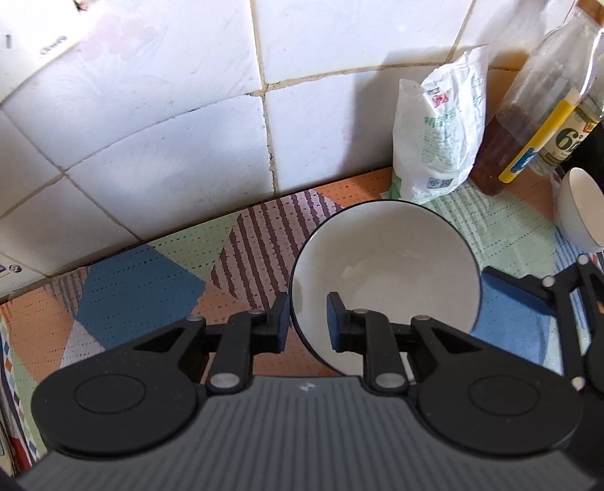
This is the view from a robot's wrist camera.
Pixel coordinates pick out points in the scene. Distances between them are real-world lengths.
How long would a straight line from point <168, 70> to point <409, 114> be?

The distance is about 157 millimetres.

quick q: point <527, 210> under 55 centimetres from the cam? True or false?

true

